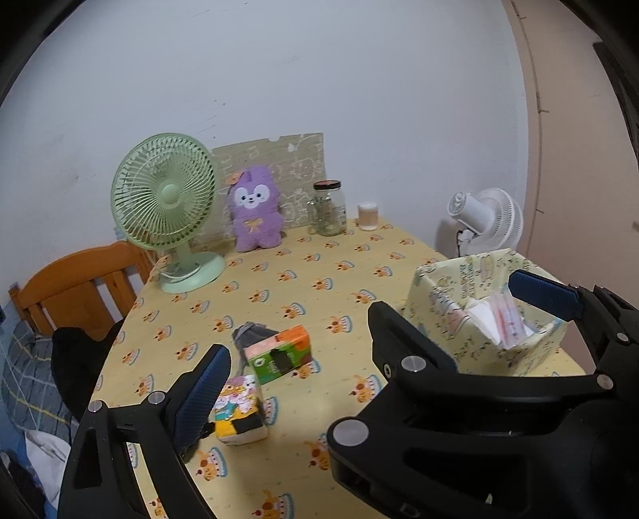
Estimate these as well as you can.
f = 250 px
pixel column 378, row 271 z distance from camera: 46.8 cm.
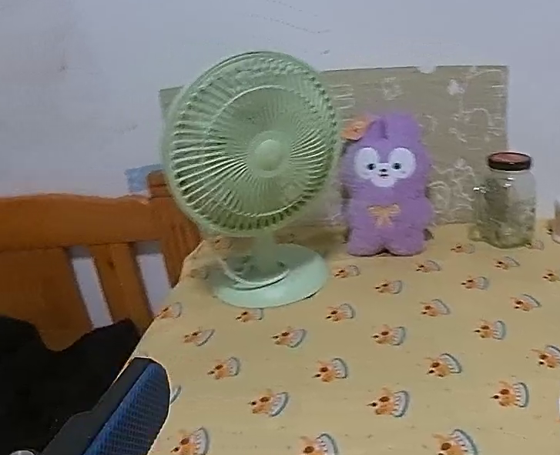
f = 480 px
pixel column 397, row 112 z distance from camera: 73.7 cm.
